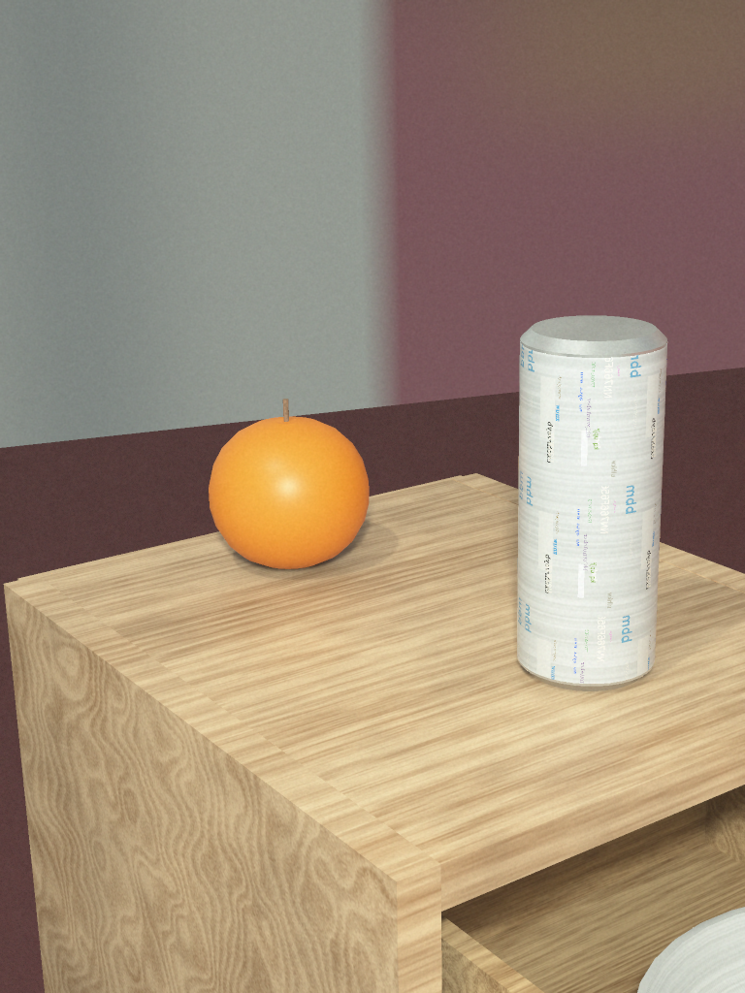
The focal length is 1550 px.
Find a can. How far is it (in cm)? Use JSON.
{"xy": [590, 499], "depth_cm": 55.4}
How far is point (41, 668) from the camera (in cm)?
68.1
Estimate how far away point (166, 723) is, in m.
0.579
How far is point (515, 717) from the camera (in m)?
0.563
